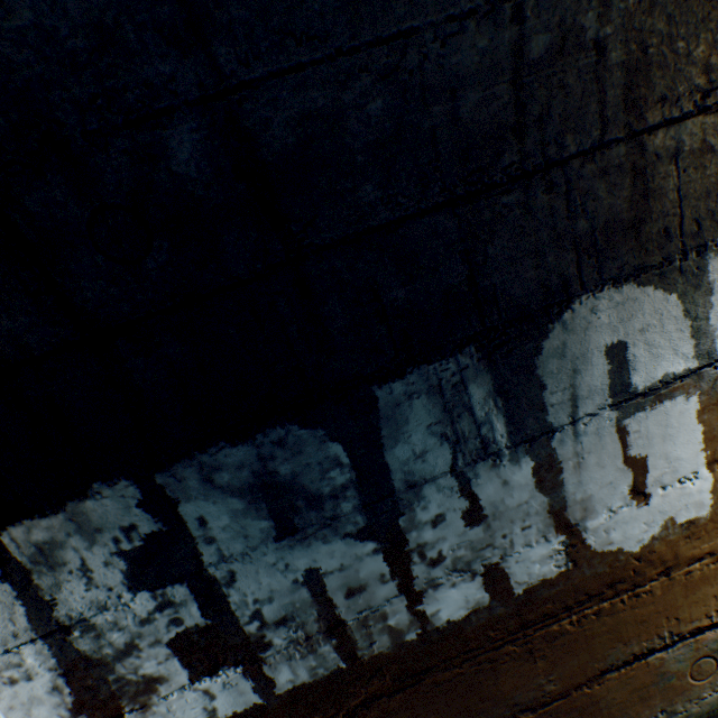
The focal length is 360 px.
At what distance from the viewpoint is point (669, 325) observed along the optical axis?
3.26 feet

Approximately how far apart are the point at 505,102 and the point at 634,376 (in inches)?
31.3

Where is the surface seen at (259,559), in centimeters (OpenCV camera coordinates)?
(-27, 55, 98)

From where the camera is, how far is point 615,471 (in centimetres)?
107

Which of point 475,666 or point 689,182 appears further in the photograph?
point 475,666

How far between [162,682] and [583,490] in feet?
4.41

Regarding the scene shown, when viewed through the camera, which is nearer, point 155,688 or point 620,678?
point 155,688

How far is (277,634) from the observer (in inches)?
40.9

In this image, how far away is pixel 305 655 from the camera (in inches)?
42.1

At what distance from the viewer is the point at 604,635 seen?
3.96 feet

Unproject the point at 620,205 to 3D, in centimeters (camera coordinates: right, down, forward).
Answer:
(66, -38, 90)

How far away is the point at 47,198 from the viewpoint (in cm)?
68

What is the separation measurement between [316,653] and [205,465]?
68 cm

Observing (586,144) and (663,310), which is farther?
(663,310)

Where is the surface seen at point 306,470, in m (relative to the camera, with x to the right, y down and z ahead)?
(-0.14, 0.29, 0.95)

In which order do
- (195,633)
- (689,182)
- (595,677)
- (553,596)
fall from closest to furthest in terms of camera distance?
(689,182) < (195,633) < (553,596) < (595,677)

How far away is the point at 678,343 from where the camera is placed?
1010 mm

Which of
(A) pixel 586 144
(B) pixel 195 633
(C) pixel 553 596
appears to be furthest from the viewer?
(C) pixel 553 596

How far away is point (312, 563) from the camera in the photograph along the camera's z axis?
3.30ft

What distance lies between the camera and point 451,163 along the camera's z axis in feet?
2.63

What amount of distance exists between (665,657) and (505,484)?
0.99 m

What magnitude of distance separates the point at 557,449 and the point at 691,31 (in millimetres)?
1024

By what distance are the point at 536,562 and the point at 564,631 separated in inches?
12.0
